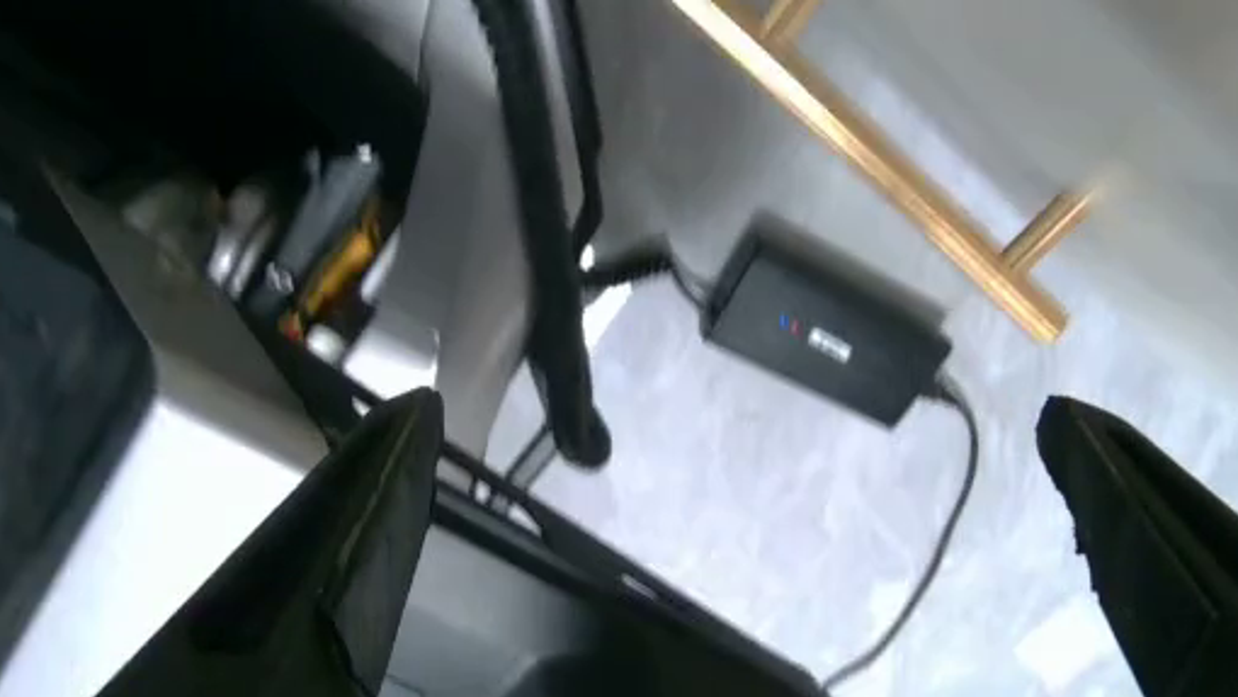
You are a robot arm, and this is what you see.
[request] how wide the small black box is? Answer in a sentence.
[reply] Side to side, the width of the small black box is about 11.6 centimeters.
[request] What's the z-distance of the small black box from the camera? Answer in a sentence.
[reply] In this image, the depth of the small black box is roughly 67.7 centimeters.
